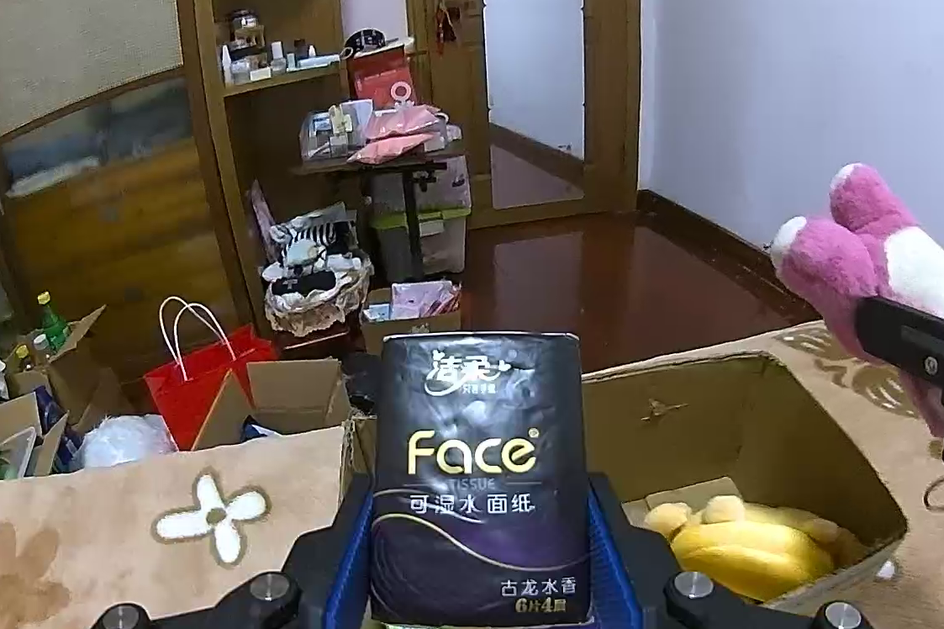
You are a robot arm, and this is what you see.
The tissue pack at pixel [478, 477] has a width of 4 cm.
Between the tissue pack at pixel [478, 477] and the cardboard box at pixel [808, 419], the one closer to the camera is the tissue pack.
